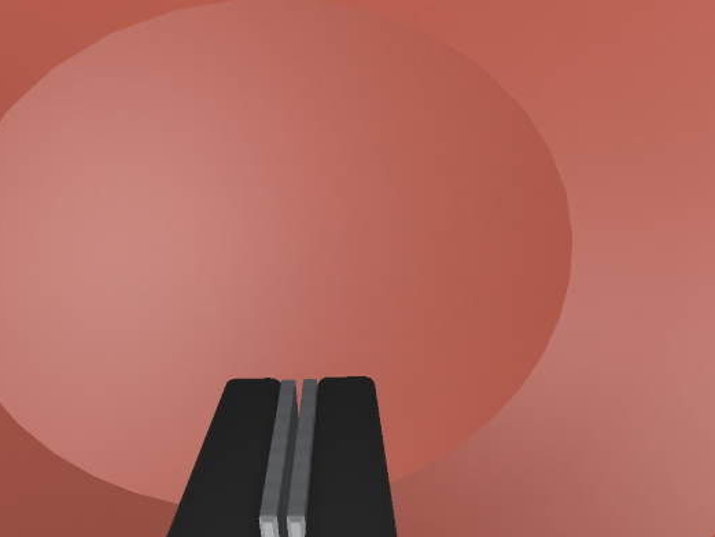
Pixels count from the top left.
Tell me how far it is between the plate at 321,199 and pixel 551,243.
A: 11 centimetres B: 3 centimetres C: 6 centimetres D: 2 centimetres
Answer:
B
Which is the closer of the two, pixel 383,409 or the plate at 321,199?
A: pixel 383,409 B: the plate at 321,199
Answer:
B
Camera distance of pixel 450,304?
A: 10 centimetres B: 2 centimetres C: 3 centimetres D: 5 centimetres
Answer:
A
